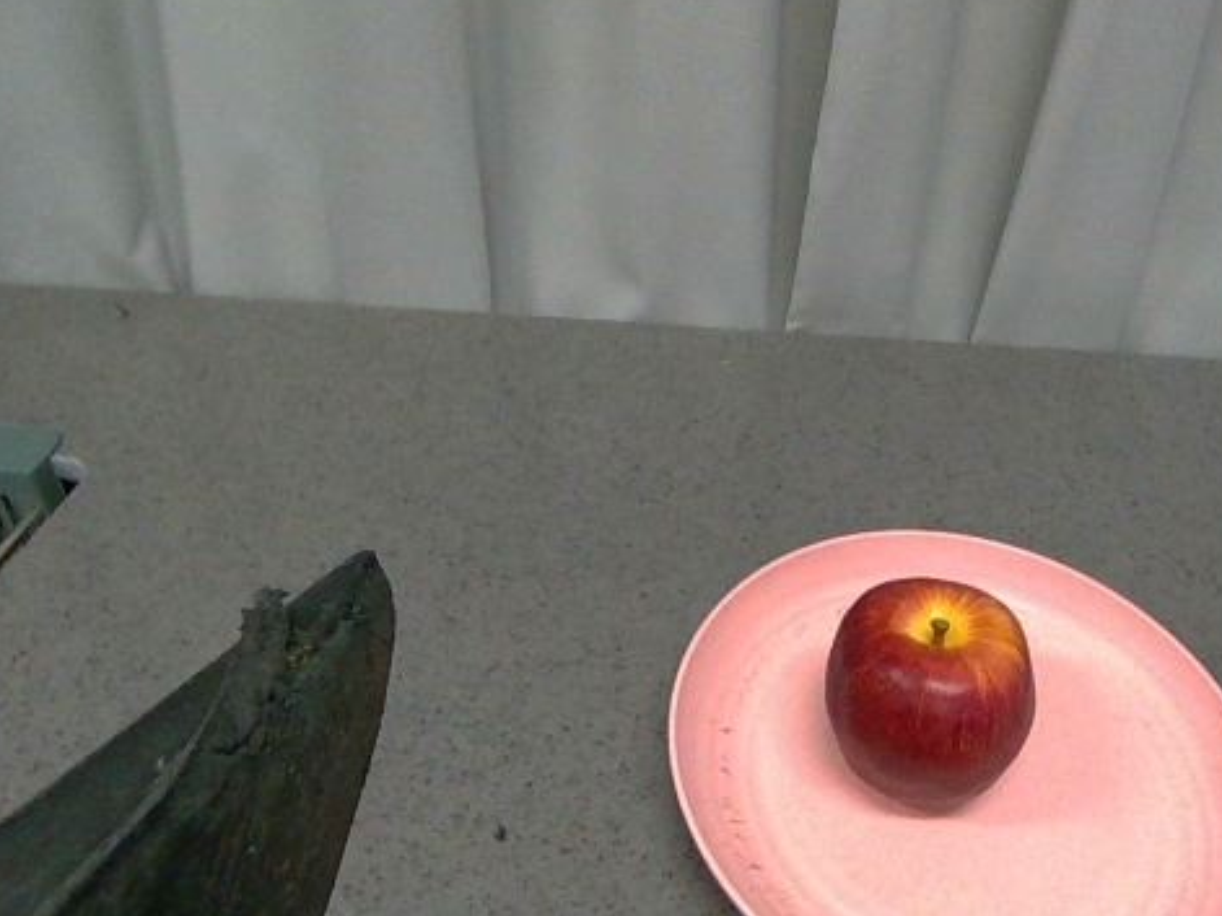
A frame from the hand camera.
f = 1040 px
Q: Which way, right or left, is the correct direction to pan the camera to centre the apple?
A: Right.
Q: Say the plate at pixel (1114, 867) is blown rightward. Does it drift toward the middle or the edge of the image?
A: The edge.
